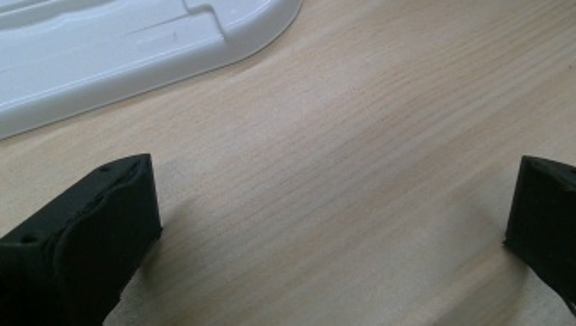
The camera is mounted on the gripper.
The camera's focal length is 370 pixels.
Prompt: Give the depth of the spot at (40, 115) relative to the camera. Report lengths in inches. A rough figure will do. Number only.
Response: 4

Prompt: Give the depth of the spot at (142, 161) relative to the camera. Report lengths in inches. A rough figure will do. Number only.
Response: 3

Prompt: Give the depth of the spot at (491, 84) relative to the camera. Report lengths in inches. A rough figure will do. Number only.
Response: 5

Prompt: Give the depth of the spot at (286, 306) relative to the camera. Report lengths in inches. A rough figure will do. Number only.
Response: 4

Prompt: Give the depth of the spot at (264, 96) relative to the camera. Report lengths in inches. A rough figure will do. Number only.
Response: 5

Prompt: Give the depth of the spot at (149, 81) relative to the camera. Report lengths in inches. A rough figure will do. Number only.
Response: 5

